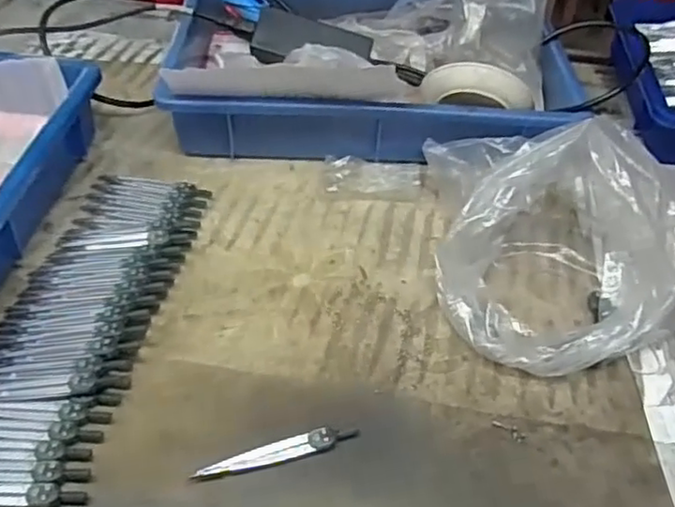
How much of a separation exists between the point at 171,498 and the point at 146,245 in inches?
8.68

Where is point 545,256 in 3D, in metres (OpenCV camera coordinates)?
(0.193, 0.003, 0.590)

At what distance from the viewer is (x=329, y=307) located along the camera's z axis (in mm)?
542

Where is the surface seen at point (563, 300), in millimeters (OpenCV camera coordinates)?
(198, 41, 555)

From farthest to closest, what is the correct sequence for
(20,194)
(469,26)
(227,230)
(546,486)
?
(469,26) > (227,230) > (20,194) > (546,486)

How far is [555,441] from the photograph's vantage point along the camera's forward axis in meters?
0.462

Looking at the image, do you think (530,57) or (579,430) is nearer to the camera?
(579,430)

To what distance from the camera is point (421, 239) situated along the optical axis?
0.609m

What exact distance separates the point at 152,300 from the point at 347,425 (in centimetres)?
18.4

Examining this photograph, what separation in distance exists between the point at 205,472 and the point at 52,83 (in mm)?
410

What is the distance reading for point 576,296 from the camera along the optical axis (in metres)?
0.559

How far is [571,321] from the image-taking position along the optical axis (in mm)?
539

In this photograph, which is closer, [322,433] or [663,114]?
[322,433]

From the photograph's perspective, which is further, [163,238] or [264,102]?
[264,102]

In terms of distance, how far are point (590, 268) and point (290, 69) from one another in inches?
13.58

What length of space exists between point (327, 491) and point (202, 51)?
0.542m

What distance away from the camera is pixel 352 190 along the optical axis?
636 mm

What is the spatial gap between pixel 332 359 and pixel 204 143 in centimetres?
27.3

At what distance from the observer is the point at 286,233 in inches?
23.83

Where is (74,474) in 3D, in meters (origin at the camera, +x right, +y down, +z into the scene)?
(-0.167, 0.140, 0.429)

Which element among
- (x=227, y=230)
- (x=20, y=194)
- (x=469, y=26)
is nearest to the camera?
(x=20, y=194)

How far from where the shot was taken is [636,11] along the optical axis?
31.33 inches

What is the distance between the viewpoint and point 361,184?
63.6cm
